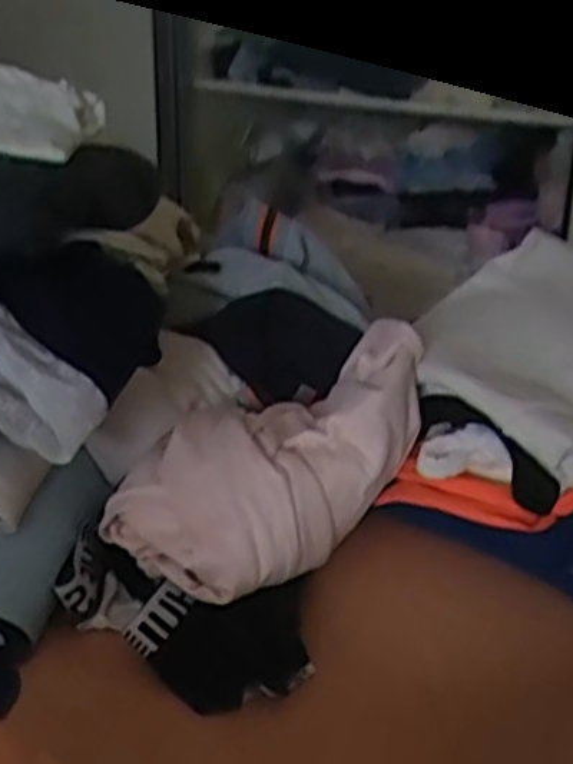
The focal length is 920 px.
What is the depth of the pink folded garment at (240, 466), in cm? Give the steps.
Edge pixels: (99, 536), (417, 377)
Actual size ~ 24.5 cm
Size in the image = sqrt((417 - 99)**2 + (536 - 377)**2) = 356 px
Depth = focal length * actual size / size in the image = 920 * 24.5 / 356 = 63.3 cm
